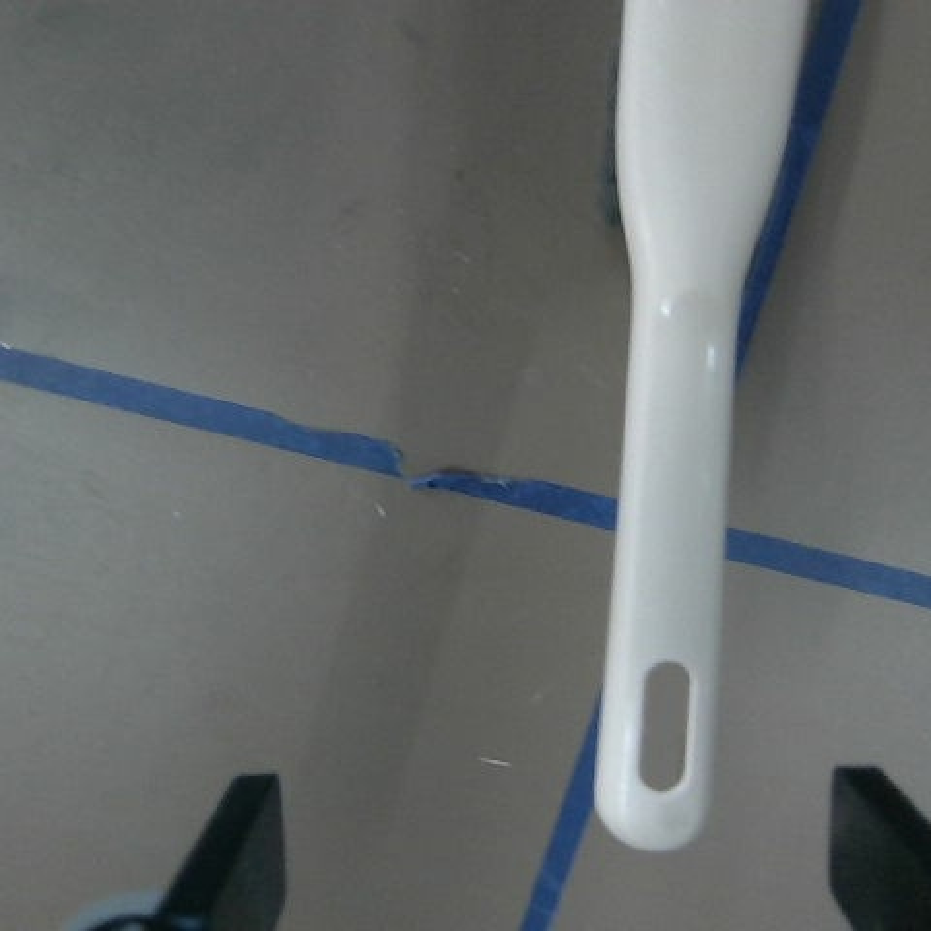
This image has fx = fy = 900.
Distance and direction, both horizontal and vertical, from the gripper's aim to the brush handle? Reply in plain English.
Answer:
Move 3.4 centimetres to the right and 14.0 centimetres up.
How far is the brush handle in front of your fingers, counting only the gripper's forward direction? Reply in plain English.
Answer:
Around 4.1 centimetres forward.
